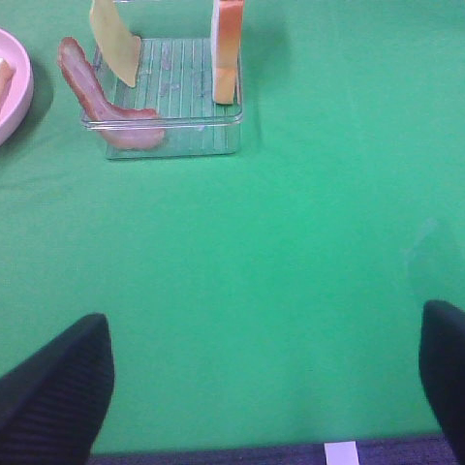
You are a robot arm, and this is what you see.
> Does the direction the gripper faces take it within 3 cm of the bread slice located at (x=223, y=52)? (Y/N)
N
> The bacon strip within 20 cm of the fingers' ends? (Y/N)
N
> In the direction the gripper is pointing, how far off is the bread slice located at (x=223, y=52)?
About 34 cm
